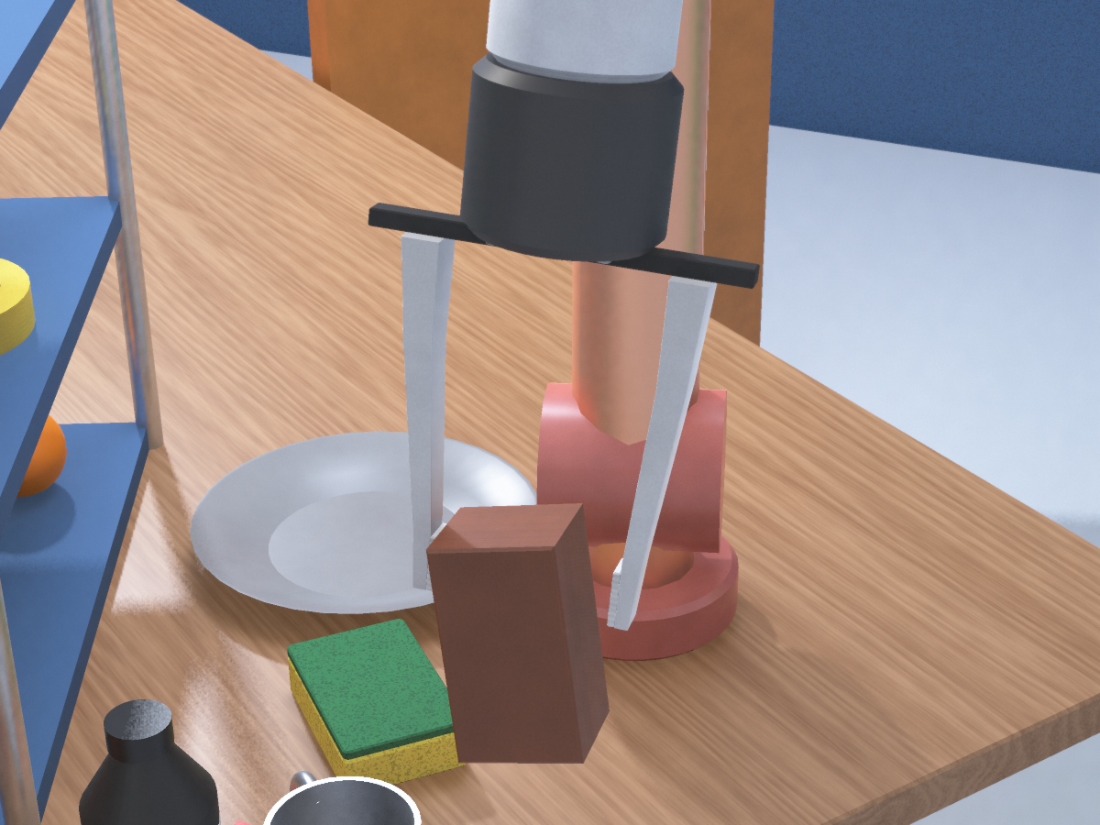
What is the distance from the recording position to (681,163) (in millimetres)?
1112

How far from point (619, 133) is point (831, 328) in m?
2.647

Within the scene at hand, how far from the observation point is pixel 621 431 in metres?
1.164

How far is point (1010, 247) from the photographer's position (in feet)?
11.377

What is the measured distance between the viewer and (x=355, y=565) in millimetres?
1293

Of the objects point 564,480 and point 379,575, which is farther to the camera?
point 379,575

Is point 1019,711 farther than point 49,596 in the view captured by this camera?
No

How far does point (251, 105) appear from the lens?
6.719 ft

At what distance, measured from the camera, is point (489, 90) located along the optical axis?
59.8cm

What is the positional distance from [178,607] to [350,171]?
716mm

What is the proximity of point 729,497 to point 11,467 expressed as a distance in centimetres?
51.3

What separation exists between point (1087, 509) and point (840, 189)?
1.134 meters

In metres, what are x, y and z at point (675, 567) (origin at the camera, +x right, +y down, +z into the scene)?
(0.074, 0.092, 1.212)

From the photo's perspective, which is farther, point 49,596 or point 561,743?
point 49,596

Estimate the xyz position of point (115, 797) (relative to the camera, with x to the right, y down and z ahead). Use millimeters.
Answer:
(-194, 171, 915)

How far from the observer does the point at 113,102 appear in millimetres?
1314

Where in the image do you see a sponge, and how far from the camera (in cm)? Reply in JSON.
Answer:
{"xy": [375, 703], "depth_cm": 112.0}

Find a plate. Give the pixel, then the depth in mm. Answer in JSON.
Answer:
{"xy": [336, 520], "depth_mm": 1341}

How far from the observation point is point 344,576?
128.2 cm
